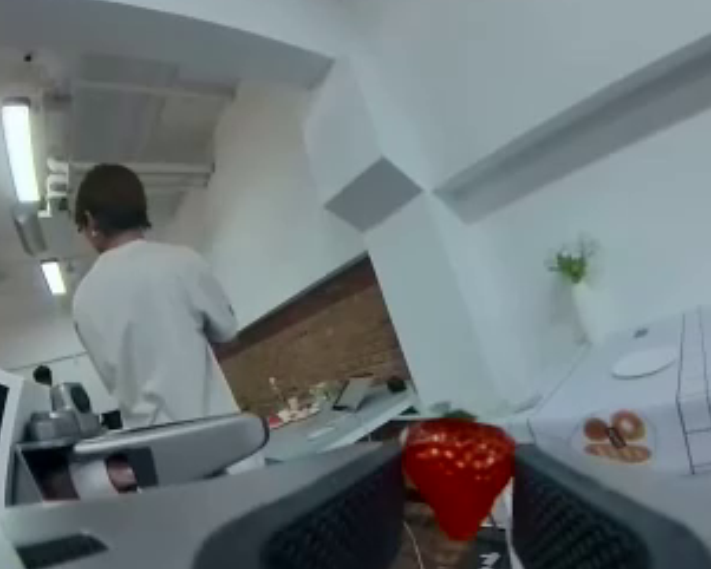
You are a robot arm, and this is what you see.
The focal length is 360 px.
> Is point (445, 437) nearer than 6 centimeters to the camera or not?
no
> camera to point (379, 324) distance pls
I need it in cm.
189.6 centimeters
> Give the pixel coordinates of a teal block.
No teal block in view, so I can't say.
